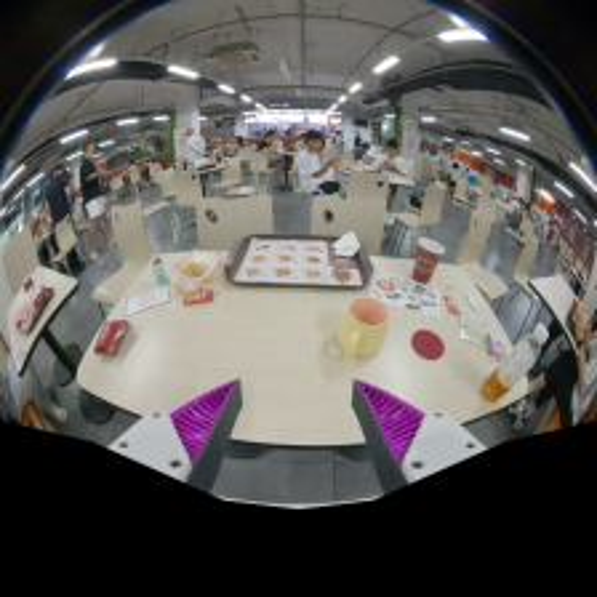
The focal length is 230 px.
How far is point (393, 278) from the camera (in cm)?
69.6
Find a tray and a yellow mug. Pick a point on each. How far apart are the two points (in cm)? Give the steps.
Tray: at (294, 262), depth ~ 73.1 cm
Yellow mug: at (363, 326), depth ~ 41.6 cm
Gap across the image ~ 21.1 cm
Depth gap = 73.1 - 41.6 = 31.5 cm
Distance = sqrt(gap across the image**2 + depth gap**2) = sqrt(21.1**2 + 31.5**2) = 37.9 cm
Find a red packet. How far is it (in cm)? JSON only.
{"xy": [113, 339], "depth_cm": 43.0}
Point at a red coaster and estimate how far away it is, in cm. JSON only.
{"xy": [427, 345], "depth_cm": 48.8}
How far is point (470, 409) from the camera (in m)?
0.34
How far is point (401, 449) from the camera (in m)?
0.07
